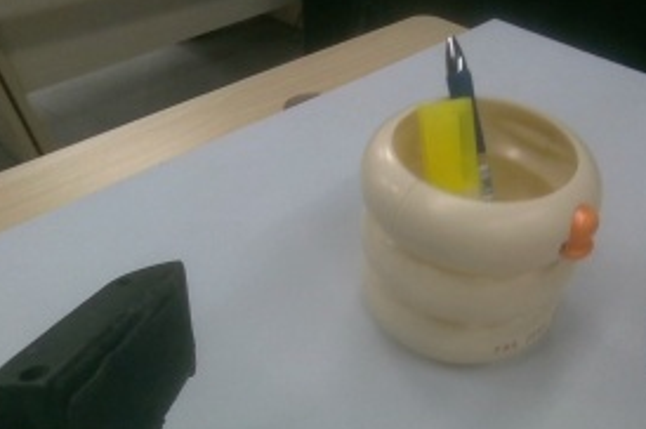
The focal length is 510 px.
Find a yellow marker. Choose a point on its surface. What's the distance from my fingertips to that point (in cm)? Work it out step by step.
Where the fingertips would meet: at (414, 284), depth ≈ 11.4 cm
Yellow marker: at (444, 116), depth ≈ 22.3 cm
Ahead = object depth - fingertip depth = 22.3 - 11.4 = 10.9 cm
Right of the fingertips ≈ 2.2 cm
Down from the fingertips ≈ -6.6 cm
Distance = sqrt(ahead^2 + right^2 + down^2) = sqrt(10.9^2 + 2.2^2 + (-6.6)^2) = 12.9 cm
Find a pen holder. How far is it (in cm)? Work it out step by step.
Pixel: (472, 258)
Edges: (364, 231), (592, 231)
Span in the image = 592 - 364 = 228 px
True span ≈ 9.5 cm
Depth = focal length * true span / span in the image = 510 * 9.5 / 228 = 21.2 cm
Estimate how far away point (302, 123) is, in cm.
40.4
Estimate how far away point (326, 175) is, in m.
0.359
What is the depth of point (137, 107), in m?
1.658
